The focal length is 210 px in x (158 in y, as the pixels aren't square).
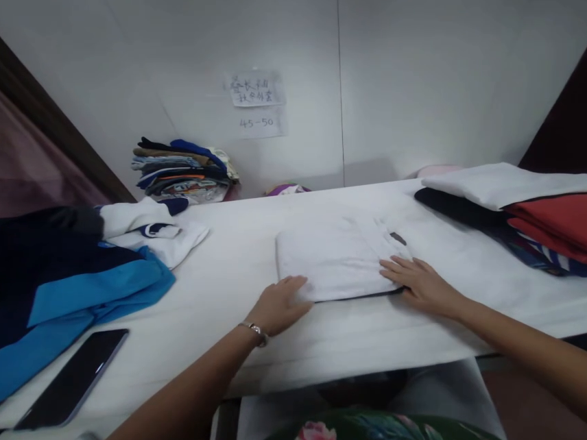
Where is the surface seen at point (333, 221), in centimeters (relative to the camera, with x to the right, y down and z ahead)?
(12.3, 0.6, 64.2)

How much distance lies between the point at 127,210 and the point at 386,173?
5.529 ft

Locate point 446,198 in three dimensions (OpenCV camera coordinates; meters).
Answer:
(0.553, -0.101, 0.729)

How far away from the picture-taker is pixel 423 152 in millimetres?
1550

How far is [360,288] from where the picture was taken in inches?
16.31

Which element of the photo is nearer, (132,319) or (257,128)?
(132,319)

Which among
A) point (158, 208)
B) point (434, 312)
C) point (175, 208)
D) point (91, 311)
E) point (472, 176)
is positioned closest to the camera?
point (434, 312)

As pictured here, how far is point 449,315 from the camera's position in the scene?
0.323 m

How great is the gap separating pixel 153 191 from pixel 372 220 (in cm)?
119.4

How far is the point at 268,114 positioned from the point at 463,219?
4.147ft

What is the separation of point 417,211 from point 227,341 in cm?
70.6

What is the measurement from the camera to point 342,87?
1.226 m

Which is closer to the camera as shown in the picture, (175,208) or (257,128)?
(175,208)

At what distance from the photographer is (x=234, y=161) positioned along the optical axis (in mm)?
1429

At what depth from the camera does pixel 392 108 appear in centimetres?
133.3

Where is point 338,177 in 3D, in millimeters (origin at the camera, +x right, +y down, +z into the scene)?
(356, -438, 1640)

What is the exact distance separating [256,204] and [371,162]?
1114 millimetres

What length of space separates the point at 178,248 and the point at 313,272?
0.434 metres

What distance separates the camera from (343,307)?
0.417 meters

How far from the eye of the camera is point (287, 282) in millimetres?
443

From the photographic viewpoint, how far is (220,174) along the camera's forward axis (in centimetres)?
124.2

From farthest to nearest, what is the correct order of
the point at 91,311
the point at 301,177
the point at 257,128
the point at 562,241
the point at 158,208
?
the point at 301,177, the point at 257,128, the point at 158,208, the point at 91,311, the point at 562,241

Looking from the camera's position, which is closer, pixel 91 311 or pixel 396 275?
pixel 396 275
